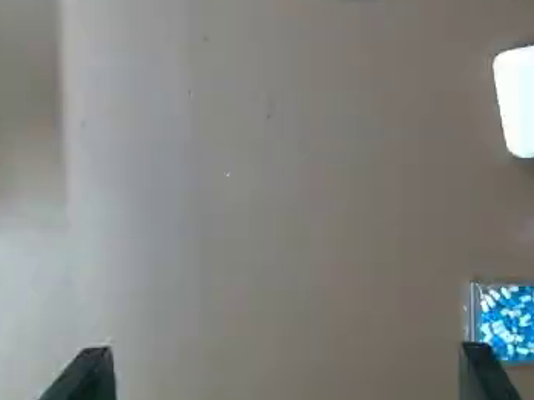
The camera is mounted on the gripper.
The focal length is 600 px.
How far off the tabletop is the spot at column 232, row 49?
0 centimetres.
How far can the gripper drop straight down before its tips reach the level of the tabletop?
46 centimetres.
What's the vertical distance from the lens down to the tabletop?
61 centimetres.
